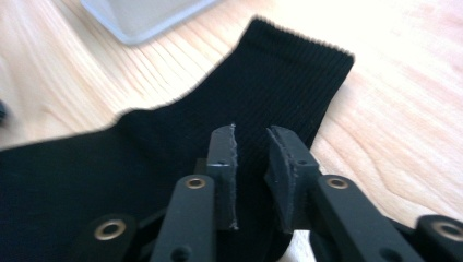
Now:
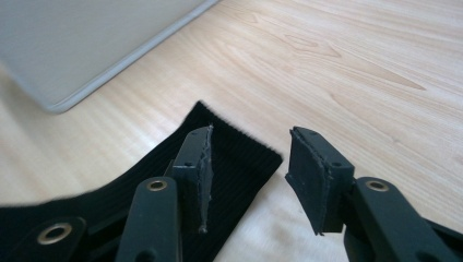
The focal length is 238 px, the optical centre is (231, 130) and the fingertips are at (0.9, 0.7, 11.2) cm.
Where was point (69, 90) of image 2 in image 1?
[145, 20]
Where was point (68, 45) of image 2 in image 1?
out of view
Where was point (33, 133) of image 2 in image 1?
[104, 65]
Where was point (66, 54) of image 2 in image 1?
out of view
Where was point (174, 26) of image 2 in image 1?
out of view
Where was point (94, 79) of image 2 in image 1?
[170, 13]
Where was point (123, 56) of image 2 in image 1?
out of view
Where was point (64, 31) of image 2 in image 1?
out of view
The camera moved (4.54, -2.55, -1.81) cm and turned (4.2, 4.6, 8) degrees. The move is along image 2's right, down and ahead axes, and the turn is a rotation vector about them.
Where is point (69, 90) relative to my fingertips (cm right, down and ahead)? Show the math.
Same point in image 1: (145, 20)
Lens distortion: small
Without the rotation = (145, 20) rotated by (-4.2, -4.6, -8) degrees = (112, 51)
Disparity in x = 112 - 69 = 43 px
Pixels from centre = 112 - 231 = -119 px
Depth = (focal length * move right - pixels from centre * move ahead) / disparity = (238 * 4.54 - (-119) * (-1.81)) / 43 = (1080.52 - 215.39) / 43 = 865.13 / 43 = 20.1 cm
Right of the camera: about -13.8 cm
Down from the camera: about -3.5 cm
Offset = (right, down, depth) - fingertips = (-13.8, -3.5, 20.1) - (0.9, 0.7, 11.2) = (-14.7, -4.2, 8.9) cm
Between the fingers? no
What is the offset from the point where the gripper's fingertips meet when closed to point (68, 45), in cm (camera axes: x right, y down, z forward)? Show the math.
Same point in image 1: out of view, so can't triangulate
Estimated depth: about 18.2 cm
Right of the camera: about -12.6 cm
Down from the camera: about -6.6 cm
Offset = (right, down, depth) - fingertips = (-12.6, -6.6, 18.2) - (0.9, 0.7, 11.2) = (-13.5, -7.3, 7.0) cm
Between the fingers? no
